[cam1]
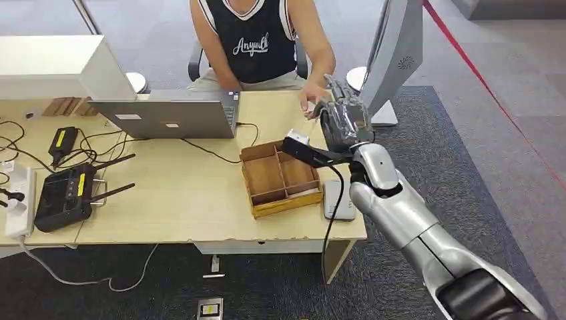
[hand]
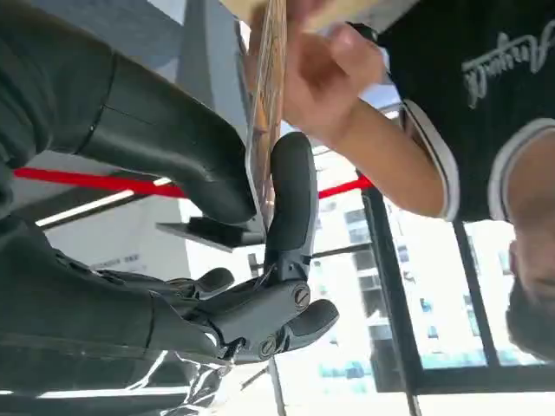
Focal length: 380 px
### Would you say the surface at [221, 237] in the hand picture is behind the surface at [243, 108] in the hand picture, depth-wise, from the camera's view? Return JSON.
{"result": false}

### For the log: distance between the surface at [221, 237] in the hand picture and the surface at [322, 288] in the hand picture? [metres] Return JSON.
{"result_m": 2.67}

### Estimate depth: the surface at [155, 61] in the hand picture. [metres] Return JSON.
{"result_m": 1.86}

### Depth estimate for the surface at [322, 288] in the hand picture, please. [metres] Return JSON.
{"result_m": 3.70}

